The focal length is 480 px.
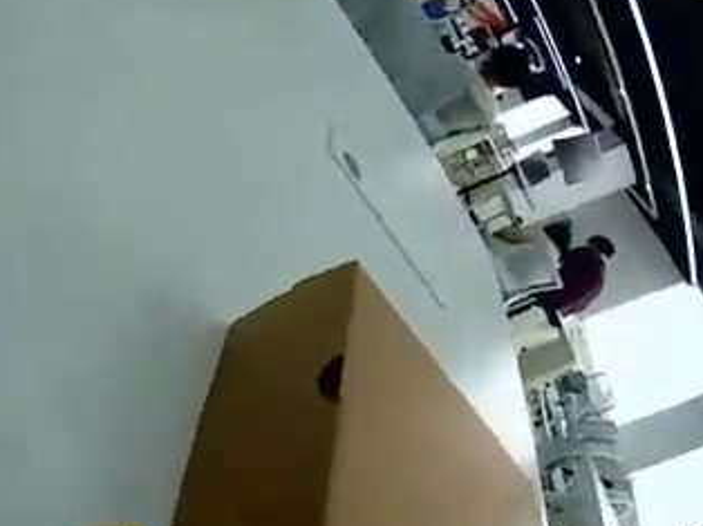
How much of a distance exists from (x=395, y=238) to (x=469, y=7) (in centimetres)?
594.6

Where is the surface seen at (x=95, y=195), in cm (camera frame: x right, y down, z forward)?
(-13.7, -4.0, 22.7)

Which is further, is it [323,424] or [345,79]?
[345,79]

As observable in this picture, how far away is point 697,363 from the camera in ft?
13.499

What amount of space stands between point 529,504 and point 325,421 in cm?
26.7

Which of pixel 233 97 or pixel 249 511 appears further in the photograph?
pixel 233 97

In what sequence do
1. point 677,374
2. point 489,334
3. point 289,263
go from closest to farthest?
point 289,263
point 489,334
point 677,374

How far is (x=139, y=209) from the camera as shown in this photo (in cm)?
25.3

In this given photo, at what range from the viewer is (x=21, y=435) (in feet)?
0.467

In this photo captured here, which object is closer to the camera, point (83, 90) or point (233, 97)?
point (83, 90)

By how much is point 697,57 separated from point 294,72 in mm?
4383

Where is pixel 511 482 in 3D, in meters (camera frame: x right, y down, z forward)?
(0.119, 0.164, 0.318)

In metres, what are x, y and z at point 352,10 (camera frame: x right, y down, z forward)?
(-0.017, -0.705, 1.190)

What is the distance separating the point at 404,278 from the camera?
59.5cm

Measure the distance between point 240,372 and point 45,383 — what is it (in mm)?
99

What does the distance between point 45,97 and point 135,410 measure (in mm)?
176

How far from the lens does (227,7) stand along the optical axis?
0.458 meters

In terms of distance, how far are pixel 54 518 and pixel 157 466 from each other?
0.201 ft

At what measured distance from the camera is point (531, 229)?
3206 millimetres

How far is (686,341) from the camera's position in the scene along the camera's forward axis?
4.379 m

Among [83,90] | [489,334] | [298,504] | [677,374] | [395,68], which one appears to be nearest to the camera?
[298,504]

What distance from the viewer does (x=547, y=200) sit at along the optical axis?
577.5 cm

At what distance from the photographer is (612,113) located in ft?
19.466
